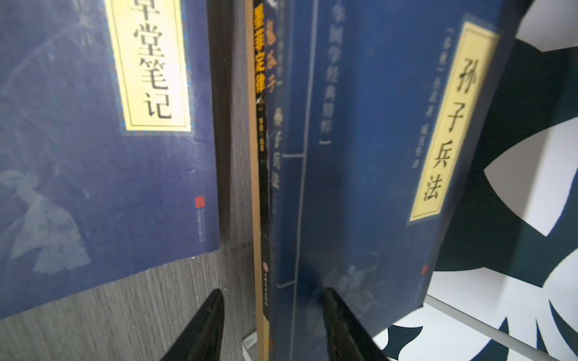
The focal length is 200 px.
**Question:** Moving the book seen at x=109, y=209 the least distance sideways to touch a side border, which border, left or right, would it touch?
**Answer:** Left

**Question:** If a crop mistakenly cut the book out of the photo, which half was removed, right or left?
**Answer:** Left

